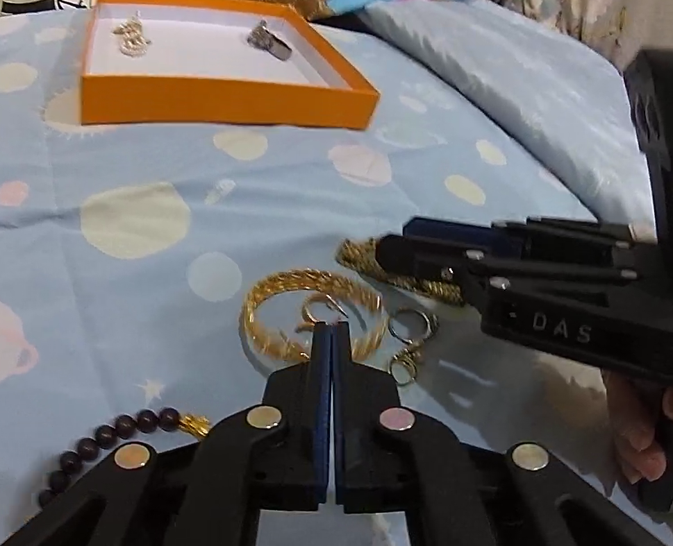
Could you check which is nearer to the camera, the spot at pixel column 349, row 318 or the spot at pixel column 657, row 148?
a. the spot at pixel column 349, row 318 b. the spot at pixel column 657, row 148
Answer: b
From the camera, how far is the spot at pixel column 3, row 341?
a. 0.026 m b. 0.125 m c. 0.074 m d. 0.044 m
Answer: b
Quick one: depth of the spot at pixel column 465, row 11?
a. 1.137 m b. 0.674 m
Answer: b
please estimate depth for the spot at pixel column 260, row 443
a. 0.074 m b. 0.041 m c. 0.023 m d. 0.134 m
Answer: a
Let me know the depth of the spot at pixel column 242, row 241.
a. 0.199 m b. 0.381 m
Answer: a
Tell me the distance from the camera to the spot at pixel column 642, row 71.
a. 0.105 m b. 0.048 m
Answer: a
